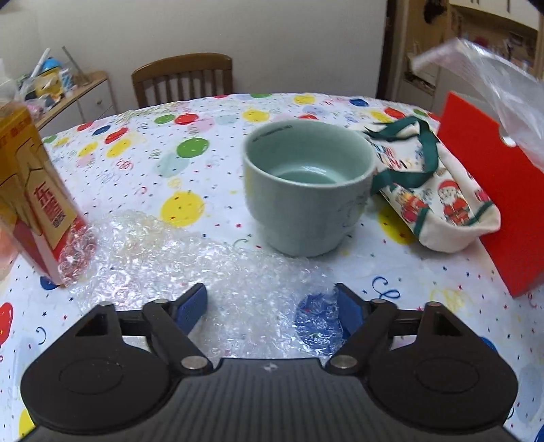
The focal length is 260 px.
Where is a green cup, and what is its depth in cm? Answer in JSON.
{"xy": [308, 172], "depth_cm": 20.6}
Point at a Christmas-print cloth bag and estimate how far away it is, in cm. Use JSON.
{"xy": [442, 204], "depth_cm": 20.8}
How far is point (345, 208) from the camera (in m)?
0.140
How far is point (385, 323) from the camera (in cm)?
7.9
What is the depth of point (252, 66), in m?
0.949
